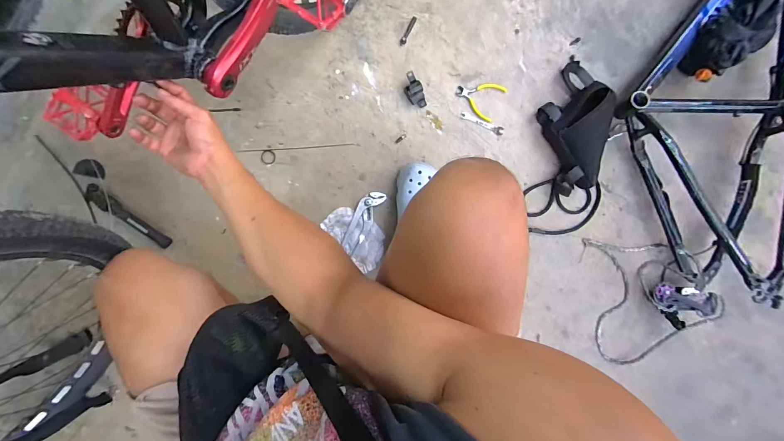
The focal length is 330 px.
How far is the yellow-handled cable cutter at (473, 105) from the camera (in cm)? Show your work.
Opposite edges: (455, 94), (507, 89)
Physical size across the line of sight ≈ 12.6 cm
Size in pixels = √((507 - 455)² + (94 - 89)²) = 52 px
Distance from the camera = focal length × physical size / size in pixels = 330 × 12.6 / 52 = 80.0 cm
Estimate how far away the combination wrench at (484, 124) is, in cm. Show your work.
Opposite edges: (461, 112), (503, 133)
Physical size across the line of sight ≈ 11.7 cm
Size in pixels = √((503 - 461)² + (133 - 112)²) = 47 px
Distance from the camera = focal length × physical size / size in pixels = 330 × 11.7 / 47 = 82.1 cm
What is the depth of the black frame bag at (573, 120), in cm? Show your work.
Opposite edges: (589, 73), (560, 194)
Physical size across the line of sight ≈ 30.0 cm
Size in pixels = √((589 - 560)² + (194 - 73)²) = 124 px
Distance from the camera = focal length × physical size / size in pixels = 330 × 30.0 / 124 = 79.8 cm
